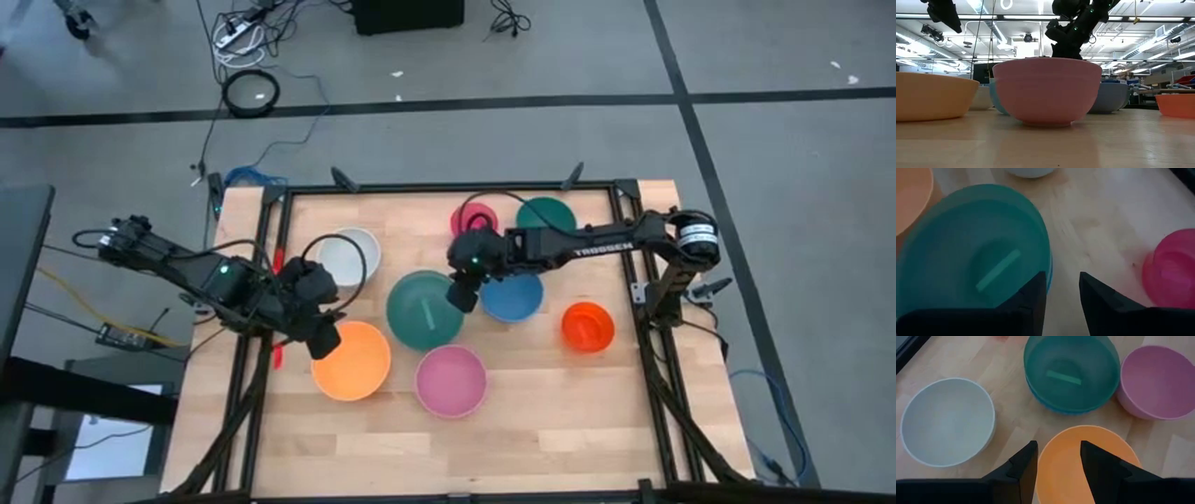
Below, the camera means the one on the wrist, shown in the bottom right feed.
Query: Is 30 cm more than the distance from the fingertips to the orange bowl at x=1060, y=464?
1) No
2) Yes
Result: 2
